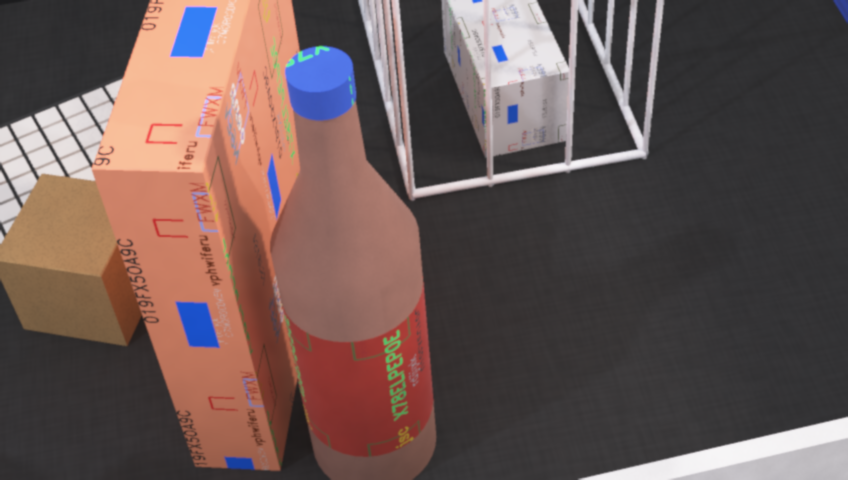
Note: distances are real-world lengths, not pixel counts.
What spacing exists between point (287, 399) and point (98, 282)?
0.14 m

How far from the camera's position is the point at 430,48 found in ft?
3.42

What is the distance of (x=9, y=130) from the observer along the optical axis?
0.99 m

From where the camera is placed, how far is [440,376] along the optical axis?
83.6 centimetres

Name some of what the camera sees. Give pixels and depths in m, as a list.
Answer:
- bottle [351, 288]: 0.642 m

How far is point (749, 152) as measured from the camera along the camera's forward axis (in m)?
0.95

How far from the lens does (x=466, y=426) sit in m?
0.81

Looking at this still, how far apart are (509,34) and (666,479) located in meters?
0.40

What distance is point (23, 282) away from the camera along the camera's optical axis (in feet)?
2.74

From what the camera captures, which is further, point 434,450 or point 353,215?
point 434,450

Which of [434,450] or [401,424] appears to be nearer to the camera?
[401,424]

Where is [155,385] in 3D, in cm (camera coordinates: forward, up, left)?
(84.4, -9.3, 17.2)

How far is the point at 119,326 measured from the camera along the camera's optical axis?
2.784 ft

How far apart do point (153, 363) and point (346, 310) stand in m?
0.25

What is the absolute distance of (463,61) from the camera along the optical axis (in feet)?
3.16

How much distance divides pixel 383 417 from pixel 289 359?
108 mm

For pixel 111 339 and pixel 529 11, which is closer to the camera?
pixel 111 339

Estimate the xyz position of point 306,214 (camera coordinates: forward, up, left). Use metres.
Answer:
(0.630, 0.012, 0.056)
